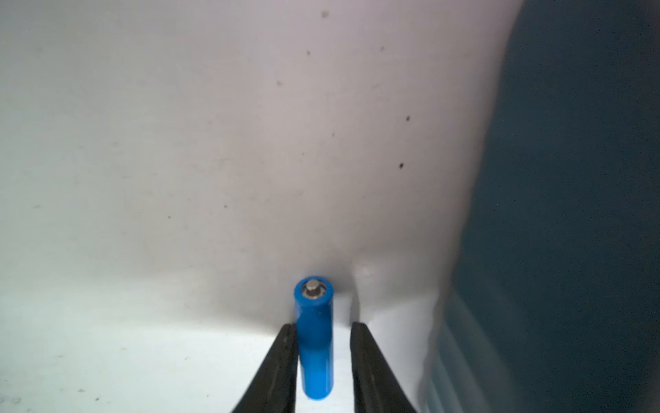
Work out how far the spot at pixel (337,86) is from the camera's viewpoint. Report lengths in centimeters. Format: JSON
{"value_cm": 6.3}
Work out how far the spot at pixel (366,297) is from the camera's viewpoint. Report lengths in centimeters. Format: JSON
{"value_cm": 9.3}
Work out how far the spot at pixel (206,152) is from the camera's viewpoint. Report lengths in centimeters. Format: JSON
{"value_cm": 6.7}
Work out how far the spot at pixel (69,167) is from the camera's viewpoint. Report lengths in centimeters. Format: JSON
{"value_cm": 6.5}
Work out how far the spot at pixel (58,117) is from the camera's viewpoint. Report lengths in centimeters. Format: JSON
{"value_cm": 6.1}
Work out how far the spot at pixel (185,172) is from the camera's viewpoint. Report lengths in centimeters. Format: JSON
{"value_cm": 6.9}
